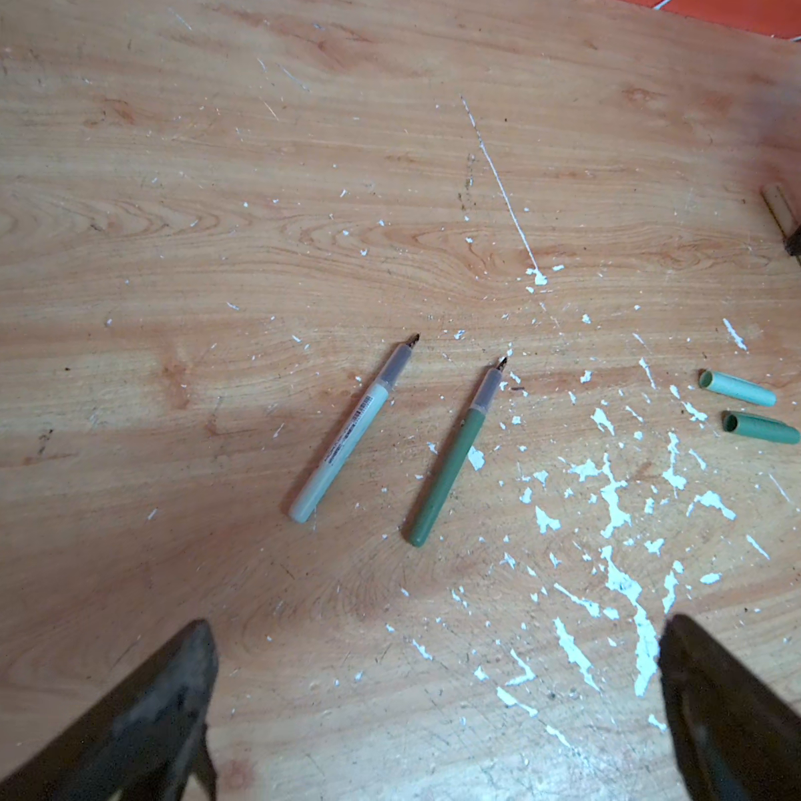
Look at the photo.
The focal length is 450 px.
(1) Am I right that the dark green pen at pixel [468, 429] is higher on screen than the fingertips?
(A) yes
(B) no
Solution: A
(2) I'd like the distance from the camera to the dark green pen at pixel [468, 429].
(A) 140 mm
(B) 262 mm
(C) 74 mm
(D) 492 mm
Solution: B
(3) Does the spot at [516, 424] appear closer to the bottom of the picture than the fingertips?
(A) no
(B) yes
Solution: A
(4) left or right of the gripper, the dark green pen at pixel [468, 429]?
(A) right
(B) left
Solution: A
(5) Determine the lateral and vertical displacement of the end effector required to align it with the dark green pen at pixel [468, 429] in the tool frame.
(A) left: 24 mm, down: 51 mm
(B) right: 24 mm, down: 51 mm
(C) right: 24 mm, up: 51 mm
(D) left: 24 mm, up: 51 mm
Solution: B
